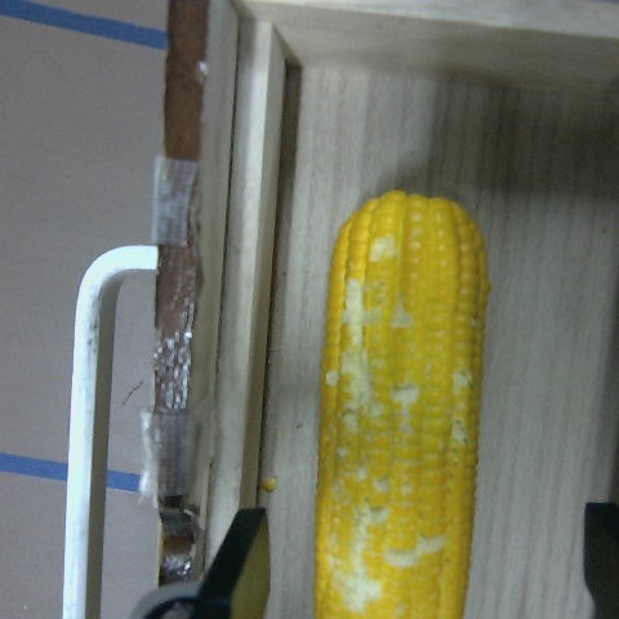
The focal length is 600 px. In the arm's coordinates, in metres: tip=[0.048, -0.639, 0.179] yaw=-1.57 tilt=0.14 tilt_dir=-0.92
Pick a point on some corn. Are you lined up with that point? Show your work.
Corn: pixel (408, 274)
Going straight down, the gripper lands at: (415, 509)
Offset right in the image ≈ -0.001 m
Offset up in the image ≈ 0.068 m
Image right, in the arm's axes = (cos(yaw), sin(yaw)) = (cos(-1.57), sin(-1.57)) = (0.001, -1.000)
Image up, in the arm's axes = (-sin(yaw), cos(yaw)) = (1.000, 0.001)
Move = offset right * image right + offset up * image up = -0.001 * (0.001, -1.000) + 0.068 * (1.000, 0.001) = (0.068, 0.001) m
New position = tip + move = (0.048, -0.639) + (0.068, 0.001) = (0.116, -0.638) m
Length of the move = sqrt(0.068^2 + 0.001^2) = 0.068 m
Lined up (within 0.02 m)? 0.068 >= 0.02, so no
